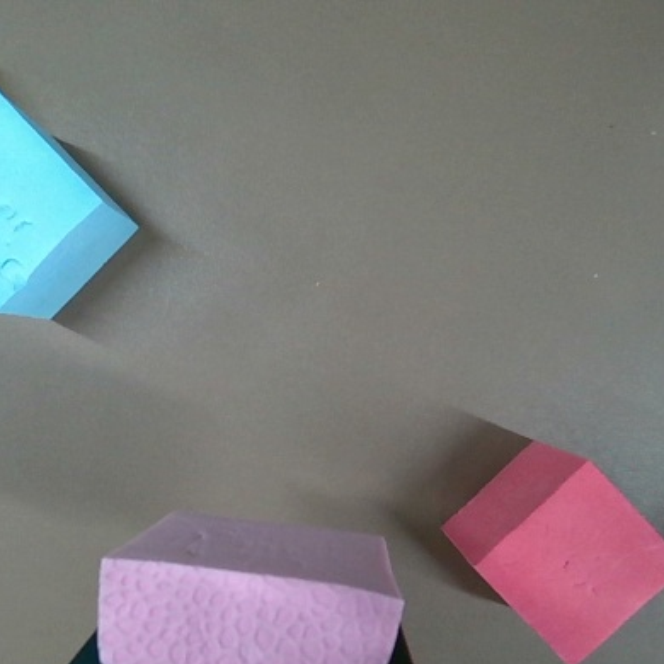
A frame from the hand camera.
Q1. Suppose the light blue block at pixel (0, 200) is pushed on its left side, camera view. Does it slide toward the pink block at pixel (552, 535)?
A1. yes

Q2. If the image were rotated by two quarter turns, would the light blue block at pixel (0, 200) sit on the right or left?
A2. right

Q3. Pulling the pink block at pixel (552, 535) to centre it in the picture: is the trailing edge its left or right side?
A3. right

